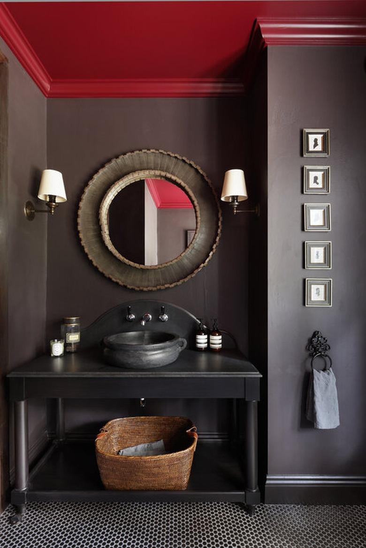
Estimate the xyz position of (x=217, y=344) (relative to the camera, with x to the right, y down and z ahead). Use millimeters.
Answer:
(226, 466, 2156)

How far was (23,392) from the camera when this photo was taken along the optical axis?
5.78 feet

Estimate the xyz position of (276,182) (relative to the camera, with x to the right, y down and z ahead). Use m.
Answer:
(0.55, -0.53, 1.89)

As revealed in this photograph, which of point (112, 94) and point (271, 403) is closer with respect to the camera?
point (271, 403)

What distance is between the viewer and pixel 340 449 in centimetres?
188

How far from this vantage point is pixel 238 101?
237 centimetres

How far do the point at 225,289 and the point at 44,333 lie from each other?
1370 millimetres

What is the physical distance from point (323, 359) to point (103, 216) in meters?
1.72

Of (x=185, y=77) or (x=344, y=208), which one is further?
(x=185, y=77)

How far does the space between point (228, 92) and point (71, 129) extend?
1.18 m

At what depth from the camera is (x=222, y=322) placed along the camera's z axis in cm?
237

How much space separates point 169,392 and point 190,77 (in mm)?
2116

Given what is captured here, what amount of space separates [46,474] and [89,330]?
90 cm

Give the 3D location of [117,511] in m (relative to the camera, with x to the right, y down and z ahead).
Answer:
(-0.37, 1.33, 1.82)

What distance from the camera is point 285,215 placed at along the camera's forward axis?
74.6 inches

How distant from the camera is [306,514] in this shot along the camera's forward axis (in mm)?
1805

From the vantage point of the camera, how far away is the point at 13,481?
189 cm

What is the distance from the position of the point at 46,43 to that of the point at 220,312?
206 centimetres

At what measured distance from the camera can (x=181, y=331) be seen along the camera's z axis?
7.58ft

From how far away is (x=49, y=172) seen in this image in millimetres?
2078
